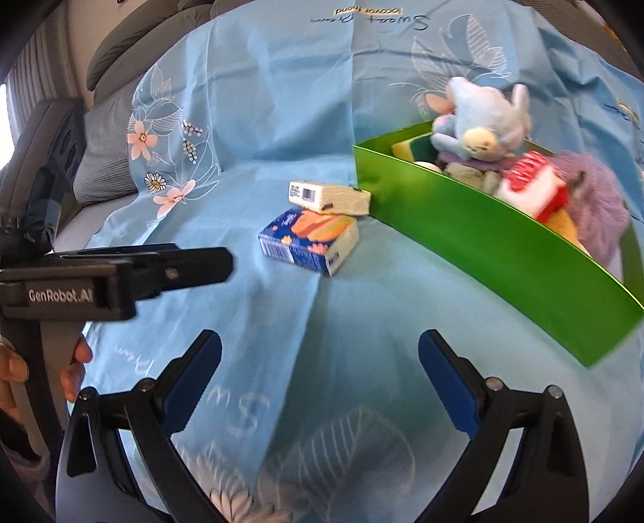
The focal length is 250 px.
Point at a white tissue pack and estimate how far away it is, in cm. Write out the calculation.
Pixel: (330, 197)
Edges: (327, 213), (330, 184)
Apparent size = sqrt((330 - 327)^2 + (213 - 184)^2) = 29 px
Physical size: about 2.5 cm
Depth = focal length * physical size / apparent size = 250 * 2.5 / 29 = 21.6 cm
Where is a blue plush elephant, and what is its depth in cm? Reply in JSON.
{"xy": [483, 120], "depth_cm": 13.9}
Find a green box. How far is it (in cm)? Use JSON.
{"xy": [483, 245], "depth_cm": 14.4}
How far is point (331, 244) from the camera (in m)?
0.179
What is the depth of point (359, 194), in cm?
21.1
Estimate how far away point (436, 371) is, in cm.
8.8
